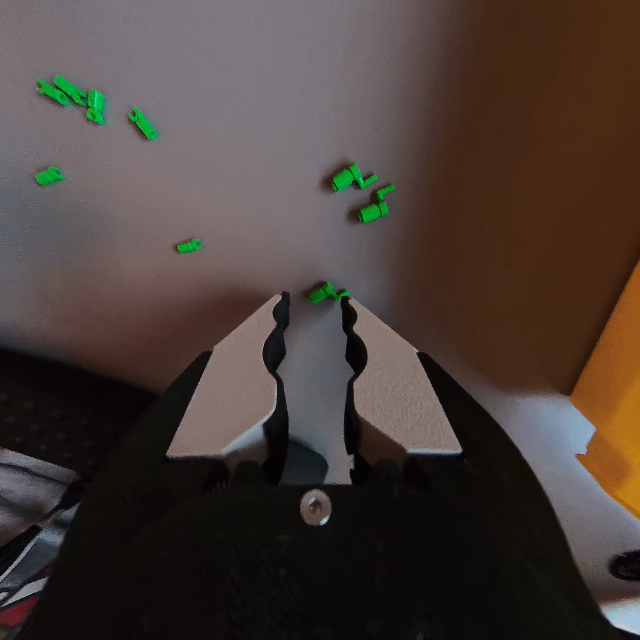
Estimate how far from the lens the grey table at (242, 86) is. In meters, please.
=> It's roughly 0.134 m from the lens.
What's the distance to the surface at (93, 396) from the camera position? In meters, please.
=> 0.196 m, roughly.
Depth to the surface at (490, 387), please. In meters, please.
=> Depth: 0.169 m.
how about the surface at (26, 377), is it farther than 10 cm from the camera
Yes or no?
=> Yes.
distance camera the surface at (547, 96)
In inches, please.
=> Somewhere near 4.7 in.
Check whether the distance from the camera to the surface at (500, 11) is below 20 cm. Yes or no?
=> Yes.
